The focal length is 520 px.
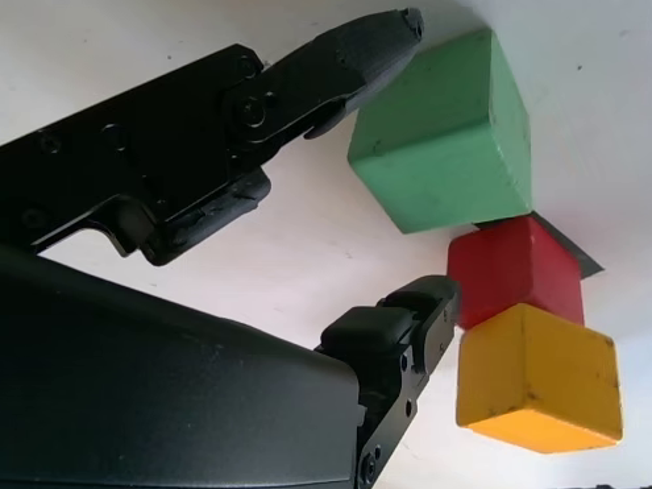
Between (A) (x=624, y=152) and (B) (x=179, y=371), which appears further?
(A) (x=624, y=152)

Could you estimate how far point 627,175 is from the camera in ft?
0.718

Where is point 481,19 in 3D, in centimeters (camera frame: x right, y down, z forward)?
(5.2, -7.6, 17.4)

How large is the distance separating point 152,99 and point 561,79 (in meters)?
0.158

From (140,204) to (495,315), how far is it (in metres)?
0.191

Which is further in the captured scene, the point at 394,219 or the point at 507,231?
the point at 507,231

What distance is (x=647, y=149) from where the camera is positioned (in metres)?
0.206

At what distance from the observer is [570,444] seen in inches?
8.74

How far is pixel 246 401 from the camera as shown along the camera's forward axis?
7.3 centimetres

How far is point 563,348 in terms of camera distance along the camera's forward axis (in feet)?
0.719

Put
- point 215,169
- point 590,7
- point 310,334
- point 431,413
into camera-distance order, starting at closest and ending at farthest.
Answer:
point 215,169 → point 590,7 → point 310,334 → point 431,413

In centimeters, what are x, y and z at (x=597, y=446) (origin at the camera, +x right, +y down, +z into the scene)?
(11.3, 8.4, 21.7)

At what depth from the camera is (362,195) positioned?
0.869 feet

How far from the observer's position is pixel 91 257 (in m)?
0.376

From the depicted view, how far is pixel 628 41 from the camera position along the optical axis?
0.560ft

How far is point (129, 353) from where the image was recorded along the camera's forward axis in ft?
0.196

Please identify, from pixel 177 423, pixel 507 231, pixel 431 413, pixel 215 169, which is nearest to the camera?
pixel 177 423

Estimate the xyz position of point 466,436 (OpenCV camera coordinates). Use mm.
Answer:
(149, 203, 550)

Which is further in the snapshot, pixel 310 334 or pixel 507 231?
pixel 310 334

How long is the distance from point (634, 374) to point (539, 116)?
0.822 ft

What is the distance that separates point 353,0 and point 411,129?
0.170 ft

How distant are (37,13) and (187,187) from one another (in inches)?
6.85

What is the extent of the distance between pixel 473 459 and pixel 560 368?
453mm
